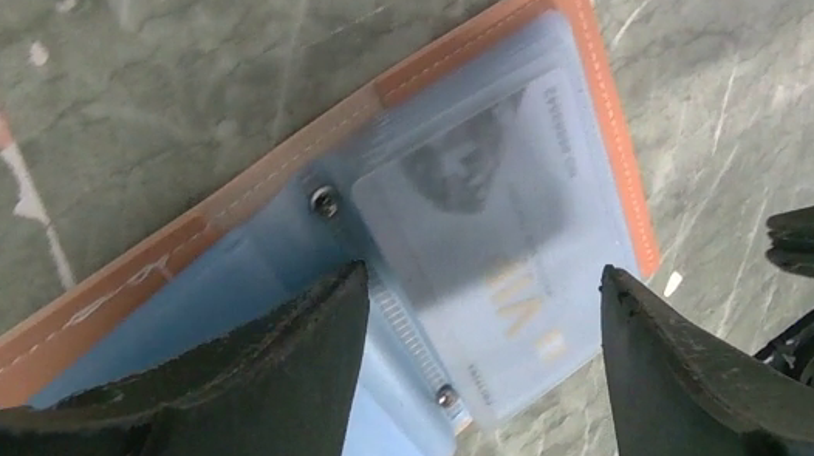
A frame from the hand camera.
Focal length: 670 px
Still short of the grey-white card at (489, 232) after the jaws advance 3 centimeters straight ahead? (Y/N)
N

